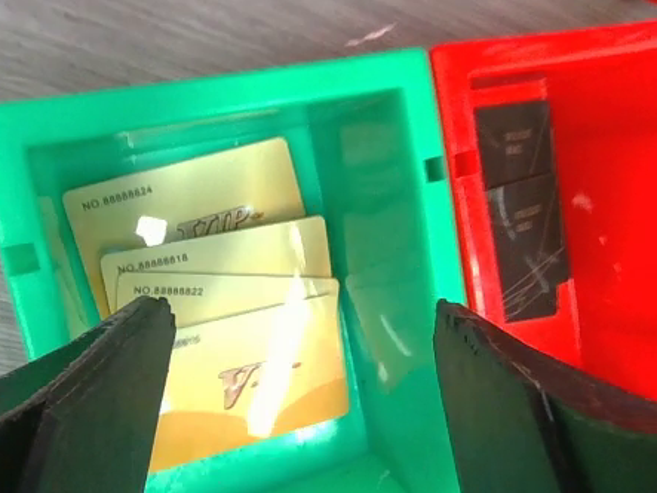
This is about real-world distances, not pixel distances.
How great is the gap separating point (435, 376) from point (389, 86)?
9.0 cm

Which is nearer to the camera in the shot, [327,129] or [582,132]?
[327,129]

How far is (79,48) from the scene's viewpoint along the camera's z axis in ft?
0.68

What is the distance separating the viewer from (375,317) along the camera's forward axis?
8.60 inches

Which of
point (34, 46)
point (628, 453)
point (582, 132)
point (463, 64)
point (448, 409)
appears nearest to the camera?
point (628, 453)

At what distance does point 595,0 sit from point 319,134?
17.0cm

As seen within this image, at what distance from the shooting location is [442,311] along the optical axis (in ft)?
0.48

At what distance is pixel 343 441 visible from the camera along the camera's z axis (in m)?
0.25

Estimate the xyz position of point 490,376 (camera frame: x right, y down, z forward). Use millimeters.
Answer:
(30, 24, 107)

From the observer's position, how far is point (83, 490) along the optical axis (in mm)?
92

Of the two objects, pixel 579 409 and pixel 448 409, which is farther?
pixel 448 409

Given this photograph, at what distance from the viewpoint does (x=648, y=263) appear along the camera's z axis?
246mm

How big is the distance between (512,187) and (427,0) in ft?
0.30

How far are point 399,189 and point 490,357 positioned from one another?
0.08 m

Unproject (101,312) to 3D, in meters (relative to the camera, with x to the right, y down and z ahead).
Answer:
(-0.082, 0.024, 0.208)

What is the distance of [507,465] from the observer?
98 millimetres

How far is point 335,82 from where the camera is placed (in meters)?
0.16

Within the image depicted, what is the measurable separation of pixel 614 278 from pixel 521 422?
0.650 ft

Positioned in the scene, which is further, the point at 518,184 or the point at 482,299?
the point at 518,184

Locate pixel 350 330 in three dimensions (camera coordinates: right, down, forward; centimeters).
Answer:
(0.9, 3.5, 24.3)

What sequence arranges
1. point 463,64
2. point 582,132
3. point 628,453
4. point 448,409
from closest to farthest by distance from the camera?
1. point 628,453
2. point 448,409
3. point 463,64
4. point 582,132

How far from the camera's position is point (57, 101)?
0.13m

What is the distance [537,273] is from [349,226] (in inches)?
4.38
